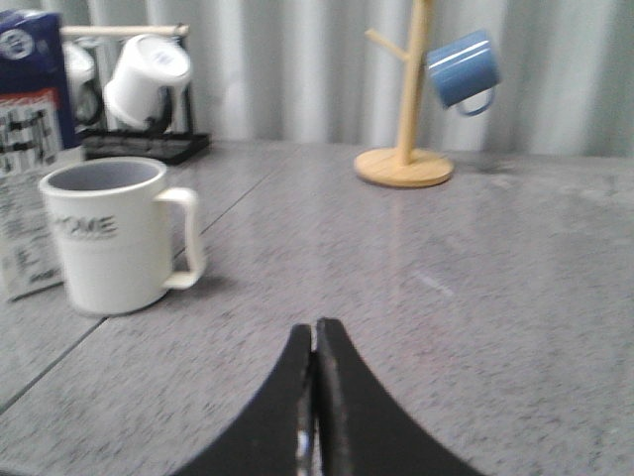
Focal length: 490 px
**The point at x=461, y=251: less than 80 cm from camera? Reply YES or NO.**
YES

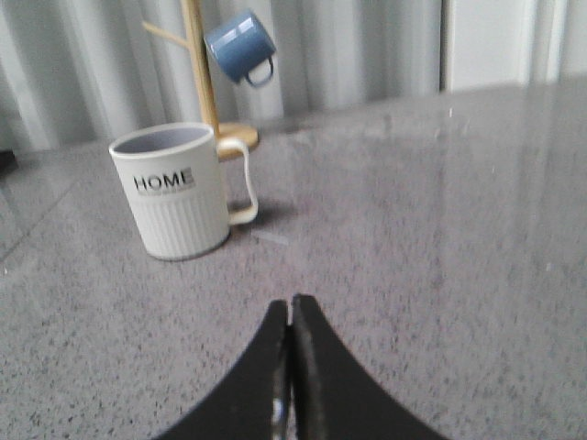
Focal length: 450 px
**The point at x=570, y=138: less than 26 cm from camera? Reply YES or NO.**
NO

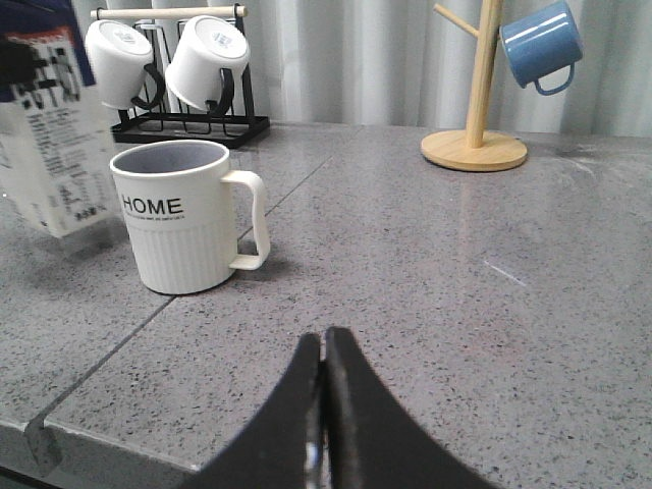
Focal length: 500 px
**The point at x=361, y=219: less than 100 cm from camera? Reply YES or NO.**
YES

